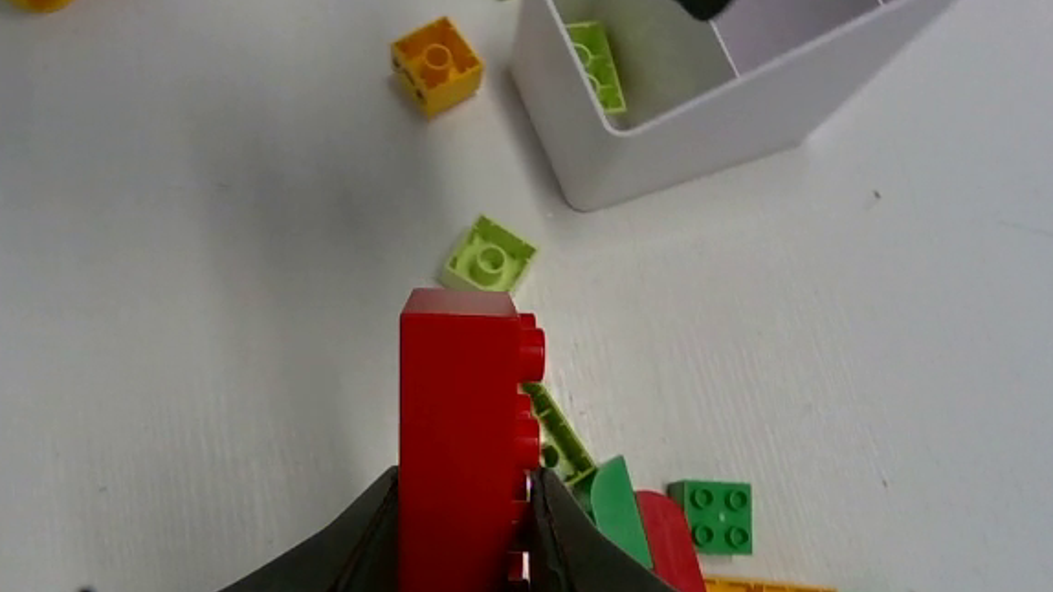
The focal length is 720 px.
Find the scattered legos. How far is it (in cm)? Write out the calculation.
Pixel: (714, 514)
Edge pixels: (709, 481), (709, 554)
Span in the image = 554 − 481 = 73 px
True span ≈ 3.2 cm
Distance = focal length × true span / span in the image = 720 × 3.2 / 73 = 31.6 cm
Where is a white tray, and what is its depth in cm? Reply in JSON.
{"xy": [703, 147], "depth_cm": 32.4}
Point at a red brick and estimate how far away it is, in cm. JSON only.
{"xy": [457, 440], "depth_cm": 12.0}
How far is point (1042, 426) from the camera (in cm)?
36.6
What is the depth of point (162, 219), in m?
0.324
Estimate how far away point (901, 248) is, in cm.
37.5
